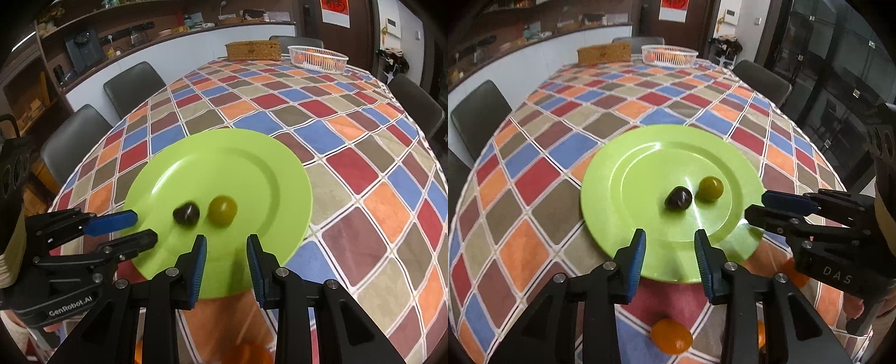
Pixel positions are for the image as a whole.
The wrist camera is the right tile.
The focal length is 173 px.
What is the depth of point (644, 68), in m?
0.53
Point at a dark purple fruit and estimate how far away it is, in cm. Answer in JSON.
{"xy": [678, 198], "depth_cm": 17.5}
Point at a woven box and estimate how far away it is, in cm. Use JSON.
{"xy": [604, 55], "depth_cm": 55.6}
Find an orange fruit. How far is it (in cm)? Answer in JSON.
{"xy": [671, 336], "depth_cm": 9.4}
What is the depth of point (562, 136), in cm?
24.9
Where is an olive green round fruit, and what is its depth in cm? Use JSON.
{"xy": [710, 188], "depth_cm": 18.4}
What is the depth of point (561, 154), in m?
0.22
